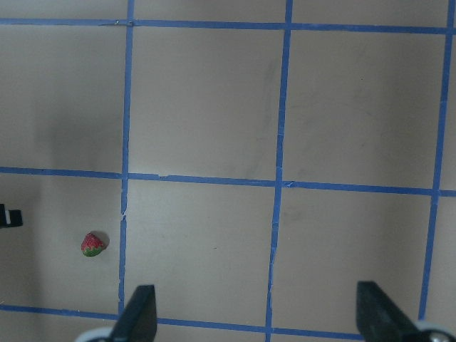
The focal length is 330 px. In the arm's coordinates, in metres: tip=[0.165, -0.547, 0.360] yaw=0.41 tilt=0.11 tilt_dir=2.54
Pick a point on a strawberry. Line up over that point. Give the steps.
Strawberry: at (92, 246)
Going straight down, the gripper lands at: (252, 205)
Gap right in the image ≈ -0.251 m
Gap up in the image ≈ -0.056 m
Image right, in the arm's axes = (cos(yaw), sin(yaw)) = (cos(0.41), sin(0.41)) = (0.917, 0.399)
Image up, in the arm's axes = (-sin(yaw), cos(yaw)) = (-0.399, 0.917)
Move = gap right × image right + gap up × image up = -0.251 × (0.917, 0.399) + (-0.056) × (-0.399, 0.917) = (-0.208, -0.152) m
Target = tip + move = (0.165, -0.547) + (-0.208, -0.152) = (-0.043, -0.699) m
Distance to move = √((-0.208)² + (-0.152)²) = 0.258 m
Lined up to begin with (within 0.02 m)? 0.258 ≥ 0.02, so no
